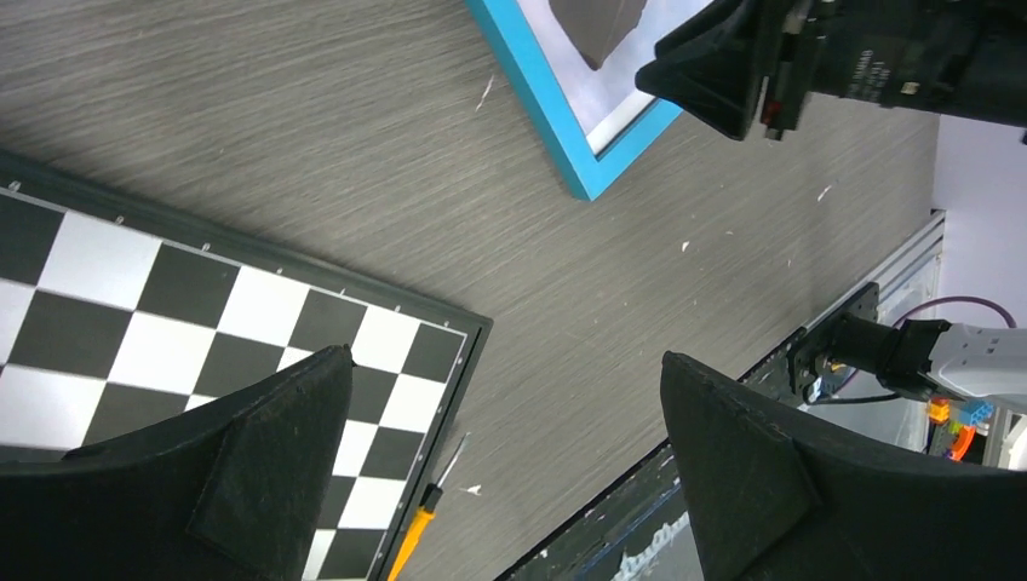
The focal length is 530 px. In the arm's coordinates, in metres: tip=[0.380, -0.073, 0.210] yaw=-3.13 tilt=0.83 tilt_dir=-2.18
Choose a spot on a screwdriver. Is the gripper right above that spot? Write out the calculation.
Screwdriver: at (432, 493)
Where the gripper would land: (341, 264)
Offset right in the image ≈ 0.055 m
Offset up in the image ≈ -0.174 m
Image right, in the arm's axes = (cos(yaw), sin(yaw)) = (cos(-3.13), sin(-3.13)) = (-1.000, -0.012)
Image up, in the arm's axes = (-sin(yaw), cos(yaw)) = (0.012, -1.000)
Move = offset right * image right + offset up * image up = 0.055 * (-1.000, -0.012) + (-0.174) * (0.012, -1.000) = (-0.057, 0.173) m
Target = tip + move = (0.380, -0.073) + (-0.057, 0.173) = (0.323, 0.100) m
Distance to move = sqrt((-0.057)^2 + 0.173^2) = 0.182 m
Lined up (within 0.02 m)? 0.182 >= 0.02, so no
